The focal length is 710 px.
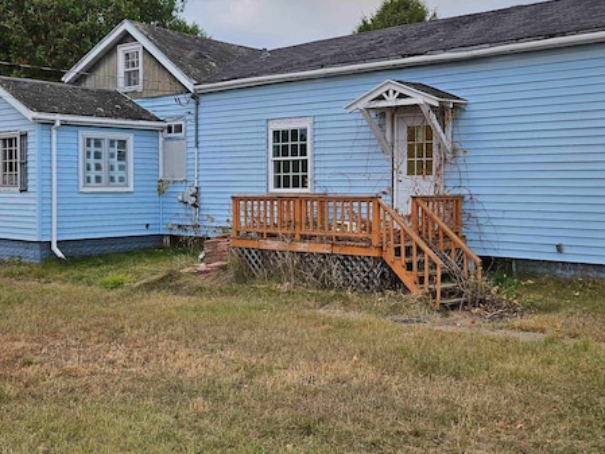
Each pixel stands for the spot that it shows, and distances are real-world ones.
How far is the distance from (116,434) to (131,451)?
0.32m

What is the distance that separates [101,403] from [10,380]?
1082 millimetres

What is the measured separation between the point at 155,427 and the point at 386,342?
293 cm

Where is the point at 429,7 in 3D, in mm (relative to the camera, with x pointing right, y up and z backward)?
(6316, 10949, -34861)

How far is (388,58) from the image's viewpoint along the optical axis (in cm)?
1210

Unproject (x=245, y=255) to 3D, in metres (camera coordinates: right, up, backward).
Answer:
(-0.92, -0.46, -11.61)

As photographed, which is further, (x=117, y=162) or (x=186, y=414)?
(x=117, y=162)

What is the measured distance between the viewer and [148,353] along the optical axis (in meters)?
6.70

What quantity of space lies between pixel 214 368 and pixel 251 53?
13.8m

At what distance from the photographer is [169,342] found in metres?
7.16

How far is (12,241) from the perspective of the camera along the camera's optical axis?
47.9 feet

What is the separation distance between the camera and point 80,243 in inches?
569

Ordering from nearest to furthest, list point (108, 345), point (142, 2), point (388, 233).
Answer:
point (108, 345)
point (388, 233)
point (142, 2)

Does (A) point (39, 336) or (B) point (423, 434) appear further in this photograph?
(A) point (39, 336)

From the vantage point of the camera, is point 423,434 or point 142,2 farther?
point 142,2

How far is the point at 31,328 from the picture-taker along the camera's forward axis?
7913 mm

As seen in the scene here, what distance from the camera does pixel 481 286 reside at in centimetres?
919

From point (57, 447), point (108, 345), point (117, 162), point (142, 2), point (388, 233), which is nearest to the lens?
point (57, 447)

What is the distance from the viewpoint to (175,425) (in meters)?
4.76

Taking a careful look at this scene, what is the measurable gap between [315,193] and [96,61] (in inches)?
312

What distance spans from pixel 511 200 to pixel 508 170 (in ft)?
1.49

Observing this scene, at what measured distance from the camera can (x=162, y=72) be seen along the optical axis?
1614cm

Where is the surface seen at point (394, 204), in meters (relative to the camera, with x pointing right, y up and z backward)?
(1.58, 0.40, -12.19)
